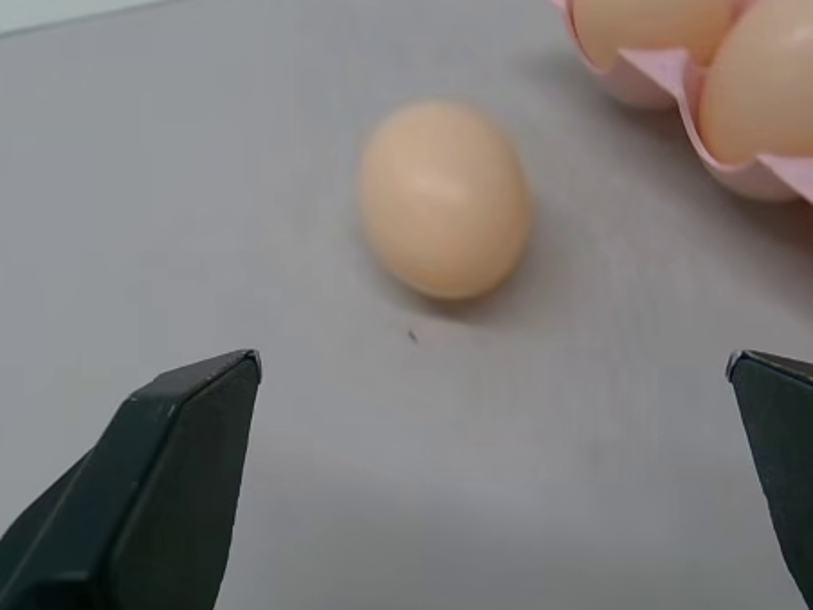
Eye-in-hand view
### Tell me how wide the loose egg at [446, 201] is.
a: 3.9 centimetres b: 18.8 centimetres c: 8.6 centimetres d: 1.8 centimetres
a

